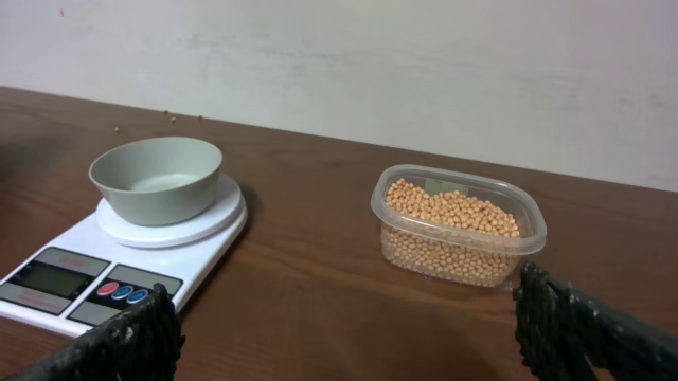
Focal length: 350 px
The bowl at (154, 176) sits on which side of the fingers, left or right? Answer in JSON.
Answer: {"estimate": "left"}
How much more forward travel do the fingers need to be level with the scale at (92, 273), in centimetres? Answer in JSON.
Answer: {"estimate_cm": 16.3}
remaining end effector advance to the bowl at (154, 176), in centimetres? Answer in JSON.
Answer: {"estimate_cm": 28.3}
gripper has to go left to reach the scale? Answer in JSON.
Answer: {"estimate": true}
